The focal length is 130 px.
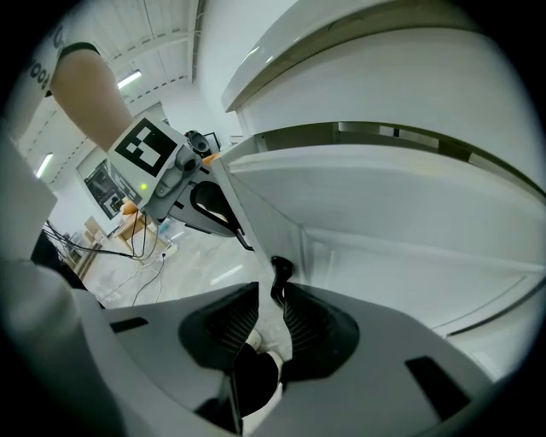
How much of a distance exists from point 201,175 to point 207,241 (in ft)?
3.41

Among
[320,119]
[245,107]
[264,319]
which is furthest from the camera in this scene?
[264,319]

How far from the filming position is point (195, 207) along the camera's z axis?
158 millimetres

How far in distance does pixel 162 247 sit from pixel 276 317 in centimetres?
133.6

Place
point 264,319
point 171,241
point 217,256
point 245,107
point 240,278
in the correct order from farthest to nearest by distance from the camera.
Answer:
1. point 171,241
2. point 217,256
3. point 240,278
4. point 264,319
5. point 245,107

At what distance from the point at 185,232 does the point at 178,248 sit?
0.24 metres

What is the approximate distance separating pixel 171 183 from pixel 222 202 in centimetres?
7.9

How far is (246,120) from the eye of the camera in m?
0.31

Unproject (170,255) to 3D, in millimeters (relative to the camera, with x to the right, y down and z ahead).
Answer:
(-961, 326, 1033)

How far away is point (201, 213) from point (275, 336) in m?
0.62

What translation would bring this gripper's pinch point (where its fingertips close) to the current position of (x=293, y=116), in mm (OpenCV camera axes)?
(45, -228, 71)

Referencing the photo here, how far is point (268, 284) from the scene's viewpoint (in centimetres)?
67.1

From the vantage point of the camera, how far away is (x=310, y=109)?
14.3cm

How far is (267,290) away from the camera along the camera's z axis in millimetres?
647

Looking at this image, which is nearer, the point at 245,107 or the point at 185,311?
the point at 185,311

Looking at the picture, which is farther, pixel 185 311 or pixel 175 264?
pixel 175 264

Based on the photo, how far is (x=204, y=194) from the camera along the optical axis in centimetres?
17.8

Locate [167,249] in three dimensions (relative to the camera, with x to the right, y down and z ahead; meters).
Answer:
(-1.035, 0.282, 1.081)

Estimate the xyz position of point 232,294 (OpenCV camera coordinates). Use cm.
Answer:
(-2.9, 5.6, 8.8)

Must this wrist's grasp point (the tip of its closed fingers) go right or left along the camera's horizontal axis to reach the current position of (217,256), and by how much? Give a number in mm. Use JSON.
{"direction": "left", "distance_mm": 395}

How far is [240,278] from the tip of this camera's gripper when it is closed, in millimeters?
719

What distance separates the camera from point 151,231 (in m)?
1.02

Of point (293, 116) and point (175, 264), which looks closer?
point (293, 116)

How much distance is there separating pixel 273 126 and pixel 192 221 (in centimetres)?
24.3

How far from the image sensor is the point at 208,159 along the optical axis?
1886 mm

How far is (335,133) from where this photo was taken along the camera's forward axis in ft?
1.57

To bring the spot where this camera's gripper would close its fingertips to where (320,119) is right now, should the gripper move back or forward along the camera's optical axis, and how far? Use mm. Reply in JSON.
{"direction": "forward", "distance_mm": 37}
